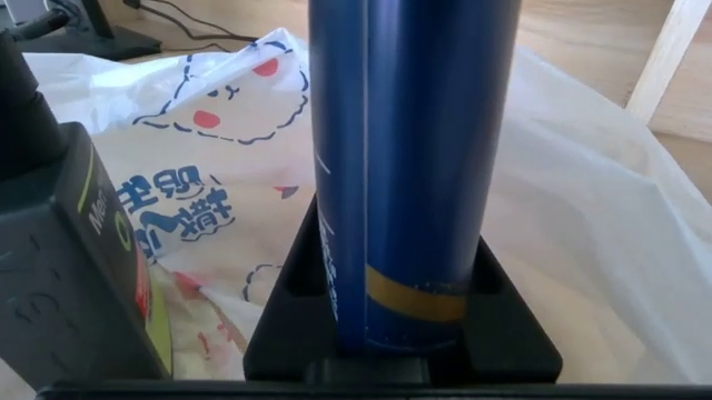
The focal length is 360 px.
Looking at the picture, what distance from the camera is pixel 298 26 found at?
0.520 meters
